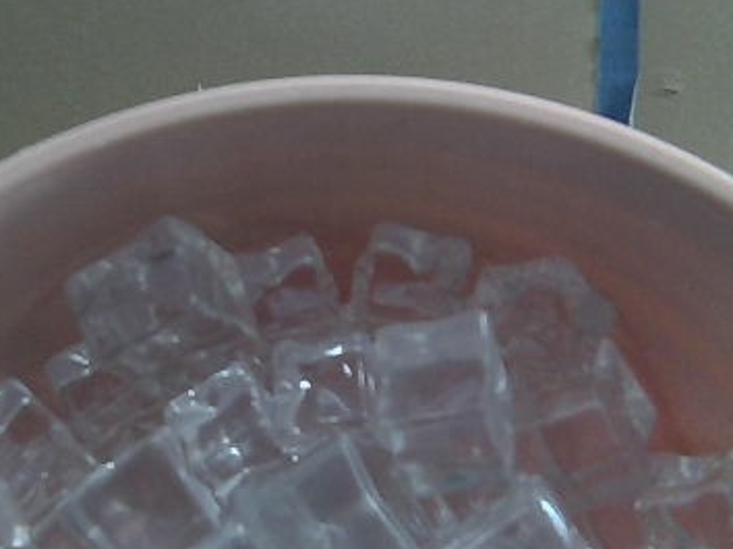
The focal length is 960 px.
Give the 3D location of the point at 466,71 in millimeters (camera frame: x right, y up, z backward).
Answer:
(24, 48, -238)

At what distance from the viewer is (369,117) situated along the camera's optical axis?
0.133 metres

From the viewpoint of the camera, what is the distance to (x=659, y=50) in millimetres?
243

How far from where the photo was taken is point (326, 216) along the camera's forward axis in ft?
0.545

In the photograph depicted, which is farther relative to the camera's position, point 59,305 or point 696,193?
point 59,305

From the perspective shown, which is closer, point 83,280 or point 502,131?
point 502,131

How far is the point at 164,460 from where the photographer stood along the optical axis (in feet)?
0.536

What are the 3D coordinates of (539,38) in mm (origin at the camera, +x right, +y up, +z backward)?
(41, 56, -240)

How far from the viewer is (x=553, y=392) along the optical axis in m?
0.172

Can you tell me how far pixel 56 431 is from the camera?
166 millimetres

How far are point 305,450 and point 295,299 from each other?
2.7 cm

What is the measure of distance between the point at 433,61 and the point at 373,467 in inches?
4.45

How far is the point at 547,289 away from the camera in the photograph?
170 mm

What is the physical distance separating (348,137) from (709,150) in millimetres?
133

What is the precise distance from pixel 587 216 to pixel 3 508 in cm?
11.0

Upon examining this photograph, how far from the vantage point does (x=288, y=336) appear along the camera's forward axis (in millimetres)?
169

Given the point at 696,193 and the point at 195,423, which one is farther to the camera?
the point at 195,423

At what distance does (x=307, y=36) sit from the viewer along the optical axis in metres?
0.234

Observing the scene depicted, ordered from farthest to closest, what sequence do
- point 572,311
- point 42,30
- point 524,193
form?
1. point 42,30
2. point 572,311
3. point 524,193

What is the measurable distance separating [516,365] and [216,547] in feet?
0.200

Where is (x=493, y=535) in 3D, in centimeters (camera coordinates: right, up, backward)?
(2.1, -4.4, -16.3)

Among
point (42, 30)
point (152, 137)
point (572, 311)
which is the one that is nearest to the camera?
point (152, 137)

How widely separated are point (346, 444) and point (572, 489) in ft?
0.137
